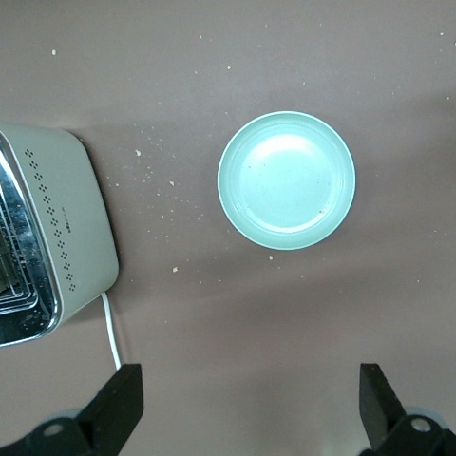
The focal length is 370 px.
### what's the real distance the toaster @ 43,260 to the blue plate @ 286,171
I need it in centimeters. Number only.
32.9

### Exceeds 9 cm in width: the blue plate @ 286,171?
yep

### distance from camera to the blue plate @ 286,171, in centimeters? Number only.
54.5

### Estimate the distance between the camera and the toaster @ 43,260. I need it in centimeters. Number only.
39.3

